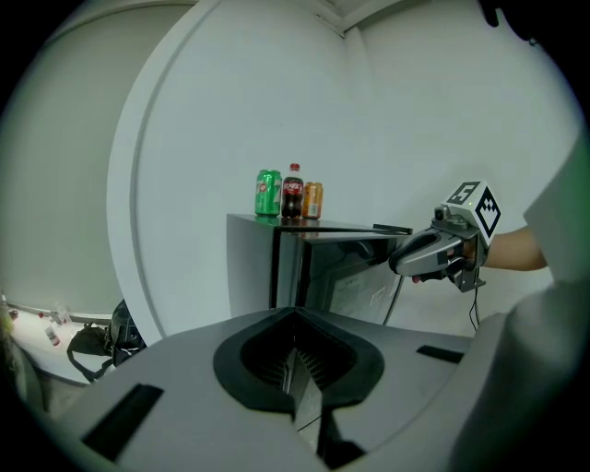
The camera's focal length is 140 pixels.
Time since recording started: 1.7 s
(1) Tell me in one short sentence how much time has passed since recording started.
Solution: 1.7 seconds have passed since recording started.
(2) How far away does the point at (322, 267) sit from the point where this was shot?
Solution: About 12.0 centimetres
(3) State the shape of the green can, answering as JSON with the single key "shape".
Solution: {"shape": "cylinder"}
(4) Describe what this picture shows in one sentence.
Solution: A wide-angle view from a gripper shows a green can, a cola bottle and an orange can on top of a boxy appliance, with another hand-held gripper bearing a black-and-white marker cube at the right.
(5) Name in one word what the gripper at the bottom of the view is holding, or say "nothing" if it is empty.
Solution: Nothing
